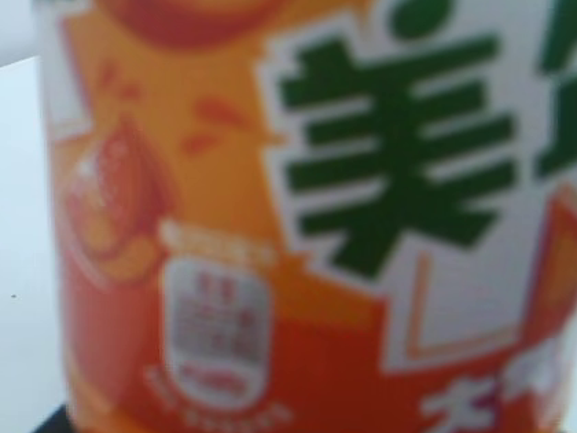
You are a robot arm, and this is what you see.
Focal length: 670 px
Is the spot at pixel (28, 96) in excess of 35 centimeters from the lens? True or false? true
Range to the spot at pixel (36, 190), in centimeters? 40.5 centimeters
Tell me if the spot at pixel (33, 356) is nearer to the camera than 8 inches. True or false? false
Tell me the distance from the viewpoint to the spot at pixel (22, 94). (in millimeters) 554 millimeters
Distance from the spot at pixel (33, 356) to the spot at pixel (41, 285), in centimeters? 5.2 centimeters
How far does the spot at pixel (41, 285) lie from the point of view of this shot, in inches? 12.7 inches
